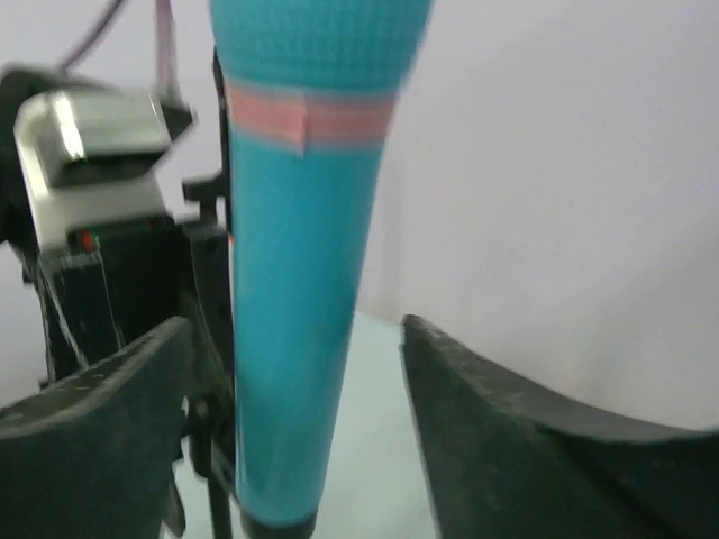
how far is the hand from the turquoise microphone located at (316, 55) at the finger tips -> around 84 millimeters
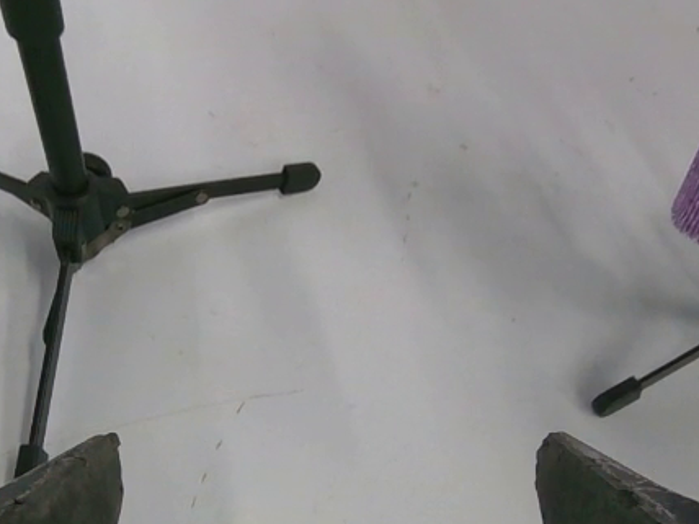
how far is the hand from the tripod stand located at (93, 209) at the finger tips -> around 199 millimeters
